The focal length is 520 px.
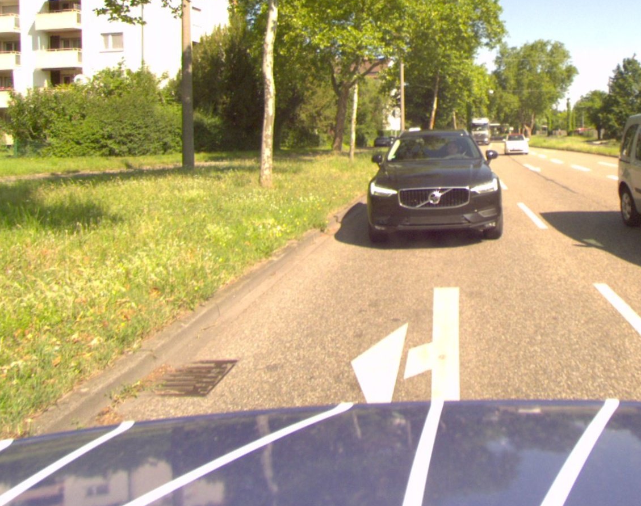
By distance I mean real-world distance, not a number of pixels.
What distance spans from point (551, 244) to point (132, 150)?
2720 cm

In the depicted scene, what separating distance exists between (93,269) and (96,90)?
30799 millimetres

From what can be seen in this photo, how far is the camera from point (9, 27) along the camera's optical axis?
41.1 m

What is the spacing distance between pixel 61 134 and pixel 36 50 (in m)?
18.2

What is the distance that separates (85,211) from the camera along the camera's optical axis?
10.5 m

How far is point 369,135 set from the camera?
6713 centimetres

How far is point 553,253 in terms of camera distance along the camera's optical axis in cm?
659

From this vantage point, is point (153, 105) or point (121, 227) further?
point (153, 105)

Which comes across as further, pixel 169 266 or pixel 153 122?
pixel 153 122

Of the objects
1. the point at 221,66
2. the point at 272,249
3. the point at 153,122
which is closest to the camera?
the point at 272,249

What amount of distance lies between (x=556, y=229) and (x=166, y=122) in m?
28.0

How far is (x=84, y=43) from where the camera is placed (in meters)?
39.5

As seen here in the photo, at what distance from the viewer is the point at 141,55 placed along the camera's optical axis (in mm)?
37725

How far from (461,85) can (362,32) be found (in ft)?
108

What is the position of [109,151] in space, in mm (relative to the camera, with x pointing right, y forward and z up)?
(-10464, 29412, 5494)

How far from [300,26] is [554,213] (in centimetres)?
1459

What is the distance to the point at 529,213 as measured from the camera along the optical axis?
9.78m

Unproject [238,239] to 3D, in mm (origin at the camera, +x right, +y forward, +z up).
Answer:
(-1083, 8127, 245)

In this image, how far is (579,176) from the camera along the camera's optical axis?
16196mm

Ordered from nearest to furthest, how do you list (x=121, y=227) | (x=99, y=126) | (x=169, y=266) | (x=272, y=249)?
(x=169, y=266) → (x=272, y=249) → (x=121, y=227) → (x=99, y=126)

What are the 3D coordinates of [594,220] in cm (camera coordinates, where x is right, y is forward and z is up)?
(497, 864, 49)

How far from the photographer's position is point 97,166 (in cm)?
2523
